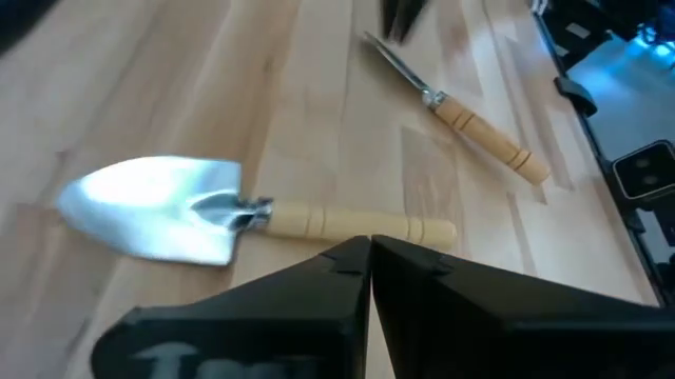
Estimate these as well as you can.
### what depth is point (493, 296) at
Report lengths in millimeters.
Depth: 53 mm.

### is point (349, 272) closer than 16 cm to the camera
yes

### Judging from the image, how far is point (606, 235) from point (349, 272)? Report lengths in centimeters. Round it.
They're about 31 cm apart.

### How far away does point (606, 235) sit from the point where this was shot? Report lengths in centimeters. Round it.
28 cm or so.

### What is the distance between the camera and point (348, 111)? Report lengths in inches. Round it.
It's 9 in away.

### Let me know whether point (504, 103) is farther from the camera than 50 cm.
no

